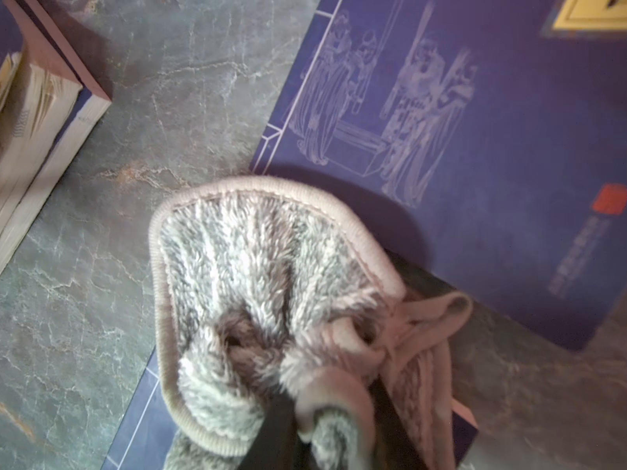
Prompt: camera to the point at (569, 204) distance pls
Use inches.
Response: about 2.8 in

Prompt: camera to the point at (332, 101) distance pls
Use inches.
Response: about 4.4 in

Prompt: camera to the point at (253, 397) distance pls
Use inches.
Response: about 3.5 in

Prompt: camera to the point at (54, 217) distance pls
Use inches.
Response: about 7.4 in

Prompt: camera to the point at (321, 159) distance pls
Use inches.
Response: about 4.4 in

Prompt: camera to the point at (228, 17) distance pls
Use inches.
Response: about 5.7 in

